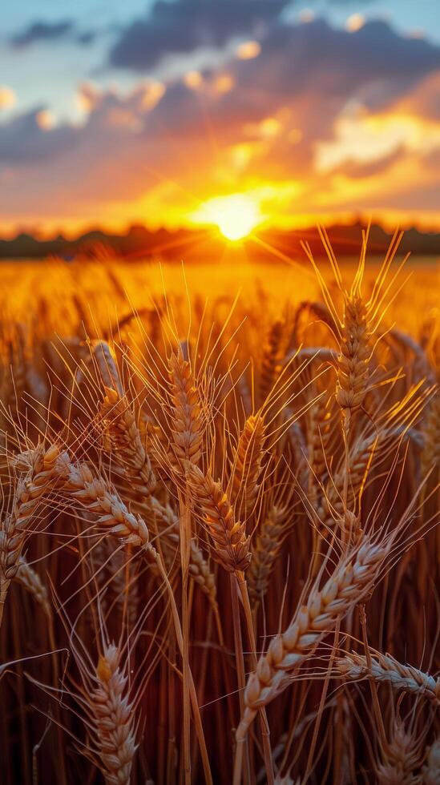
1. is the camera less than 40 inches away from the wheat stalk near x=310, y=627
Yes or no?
Yes.
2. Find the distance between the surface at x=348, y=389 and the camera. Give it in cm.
51.7 centimetres.
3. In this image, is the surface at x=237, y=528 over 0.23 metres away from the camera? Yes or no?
Yes.
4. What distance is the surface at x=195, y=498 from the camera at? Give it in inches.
18.2 inches.
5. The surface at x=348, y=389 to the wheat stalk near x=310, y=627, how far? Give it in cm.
14.2 centimetres.
